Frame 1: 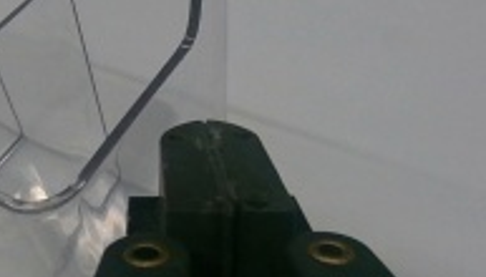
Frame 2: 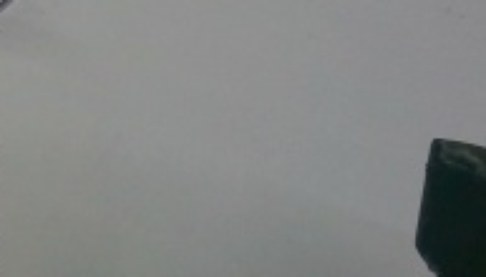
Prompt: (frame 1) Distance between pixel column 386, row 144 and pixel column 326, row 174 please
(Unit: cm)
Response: 2.4

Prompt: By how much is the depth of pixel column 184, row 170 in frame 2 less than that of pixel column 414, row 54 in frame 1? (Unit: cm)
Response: 4.2

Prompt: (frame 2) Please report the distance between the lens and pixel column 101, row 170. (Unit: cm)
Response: 17.7

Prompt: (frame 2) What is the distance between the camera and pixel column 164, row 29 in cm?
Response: 22.2

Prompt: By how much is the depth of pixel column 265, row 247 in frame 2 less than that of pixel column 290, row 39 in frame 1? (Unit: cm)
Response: 6.3

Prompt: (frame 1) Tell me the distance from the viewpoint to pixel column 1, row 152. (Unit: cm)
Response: 18.8

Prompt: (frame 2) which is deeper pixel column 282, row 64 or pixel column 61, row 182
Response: pixel column 282, row 64

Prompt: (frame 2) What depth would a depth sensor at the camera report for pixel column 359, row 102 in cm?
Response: 20.5

